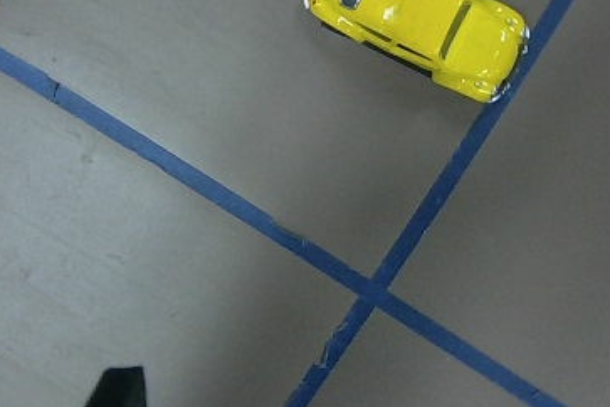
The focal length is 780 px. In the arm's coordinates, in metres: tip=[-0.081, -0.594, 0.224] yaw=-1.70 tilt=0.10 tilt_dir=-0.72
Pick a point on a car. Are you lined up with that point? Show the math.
Car: at (464, 37)
Spot straight below the gripper: (320, 205)
Gap right in the image ~ 0.069 m
Gap up in the image ~ 0.083 m
Image right, in the arm's axes = (cos(yaw), sin(yaw)) = (cos(-1.70), sin(-1.70)) = (-0.129, -0.992)
Image up, in the arm's axes = (-sin(yaw), cos(yaw)) = (0.992, -0.129)
Move = gap right * image right + gap up * image up = 0.069 * (-0.129, -0.992) + 0.083 * (0.992, -0.129) = (0.073, -0.079) m
Goal = tip + move = (-0.081, -0.594) + (0.073, -0.079) = (-0.008, -0.673) m
Distance to move = sqrt(0.073**2 + (-0.079)**2) = 0.108 m
Lined up (within 0.02 m)? 0.108 >= 0.02, so no
